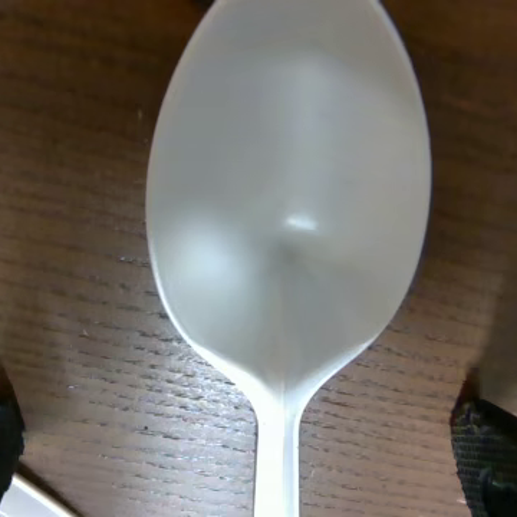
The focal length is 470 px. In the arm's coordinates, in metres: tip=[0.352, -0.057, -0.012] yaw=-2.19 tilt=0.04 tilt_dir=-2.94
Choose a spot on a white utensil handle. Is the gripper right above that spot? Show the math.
White utensil handle: pixel (279, 421)
Going straight down, the gripper lands at: (226, 424)
Offset right in the image ≈ 0.009 m
Offset up in the image ≈ 0.008 m
Image right, in the arm's axes = (cos(yaw), sin(yaw)) = (cos(-2.19), sin(-2.19)) = (-0.580, -0.814)
Image up, in the arm's axes = (-sin(yaw), cos(yaw)) = (0.814, -0.580)
Move = offset right × image right + offset up × image up = 0.009 × (-0.580, -0.814) + 0.008 × (0.814, -0.580) = (0.001, -0.012) m
Goal = tip + move = (0.352, -0.057) + (0.001, -0.012) = (0.353, -0.069) m
Distance to move = √(0.001² + (-0.012)²) = 0.012 m
Lined up (within 0.02 m)? 0.012 < 0.02, so yes
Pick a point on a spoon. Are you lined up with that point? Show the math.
Spoon: pixel (289, 177)
Going straight down, the gripper lands at: (226, 424)
Offset right in the image ≈ 0.008 m
Offset up in the image ≈ 0.054 m
Image right, in the arm's axes = (cos(yaw), sin(yaw)) = (cos(-2.19), sin(-2.19)) = (-0.580, -0.814)
Image up, in the arm's axes = (-sin(yaw), cos(yaw)) = (0.814, -0.580)
Move = offset right × image right + offset up × image up = 0.008 × (-0.580, -0.814) + 0.054 × (0.814, -0.580) = (0.039, -0.038) m
Goal = tip + move = (0.352, -0.057) + (0.039, -0.038) = (0.391, -0.095) m
Distance to move = √(0.039² + (-0.038)²) = 0.054 m
Lined up (within 0.02 m)? 0.054 ≥ 0.02, so no
